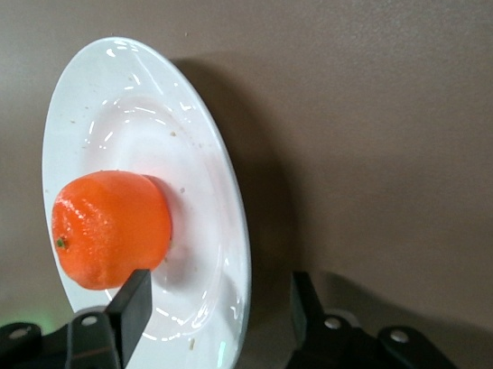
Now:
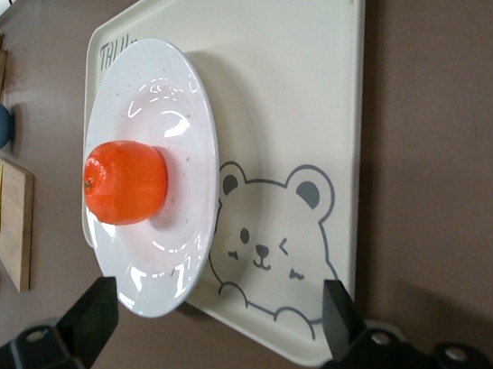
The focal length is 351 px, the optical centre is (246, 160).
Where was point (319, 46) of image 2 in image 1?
out of view
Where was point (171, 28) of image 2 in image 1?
out of view
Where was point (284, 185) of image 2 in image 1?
out of view
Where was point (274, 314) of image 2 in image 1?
out of view
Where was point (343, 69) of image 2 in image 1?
out of view
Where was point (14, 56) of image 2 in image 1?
out of view
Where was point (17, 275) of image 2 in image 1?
out of view
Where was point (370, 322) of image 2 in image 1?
on the gripper
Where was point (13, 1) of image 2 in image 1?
out of view
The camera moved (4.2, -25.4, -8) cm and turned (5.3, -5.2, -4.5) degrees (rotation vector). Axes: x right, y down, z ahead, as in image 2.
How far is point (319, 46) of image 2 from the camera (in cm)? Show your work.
Same point in image 1: out of view, so can't triangulate
Depth ≈ 20.3 cm
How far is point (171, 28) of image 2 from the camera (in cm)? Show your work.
Same point in image 1: out of view, so can't triangulate
Depth ≈ 32.1 cm
